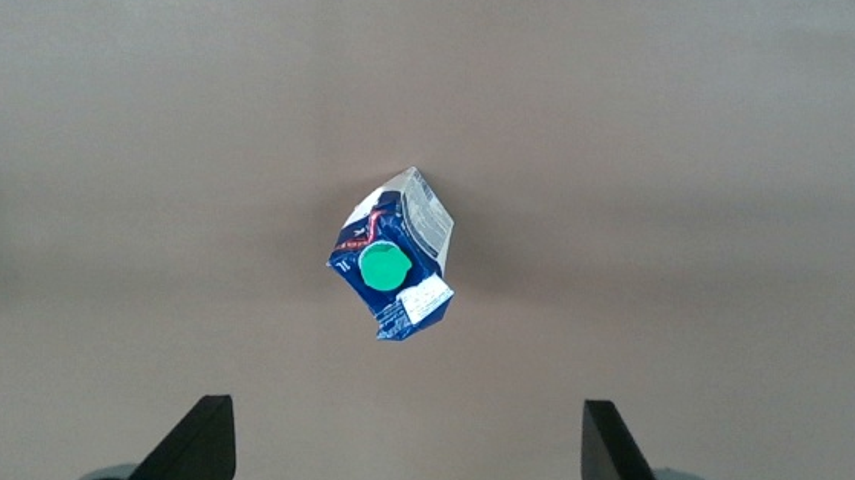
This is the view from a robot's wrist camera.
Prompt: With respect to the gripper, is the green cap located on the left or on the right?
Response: Left

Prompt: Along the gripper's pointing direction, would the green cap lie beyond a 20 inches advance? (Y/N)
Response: N

